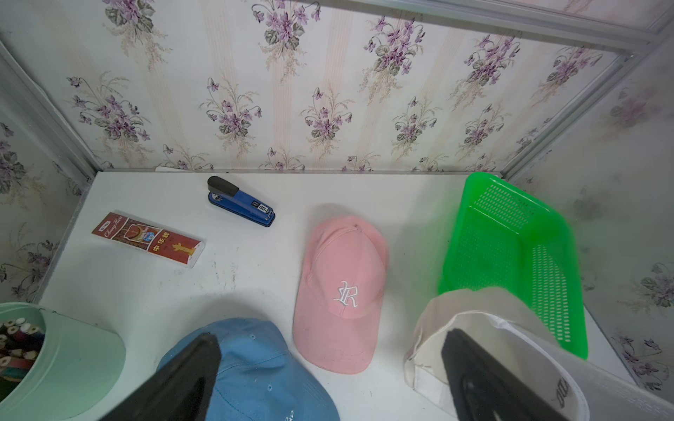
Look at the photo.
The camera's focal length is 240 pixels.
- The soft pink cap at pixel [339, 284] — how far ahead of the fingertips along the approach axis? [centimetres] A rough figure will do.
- 24 cm.
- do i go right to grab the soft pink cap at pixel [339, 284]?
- Yes.
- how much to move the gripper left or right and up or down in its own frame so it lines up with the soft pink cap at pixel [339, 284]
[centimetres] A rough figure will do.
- 1 cm to the right / 20 cm down.
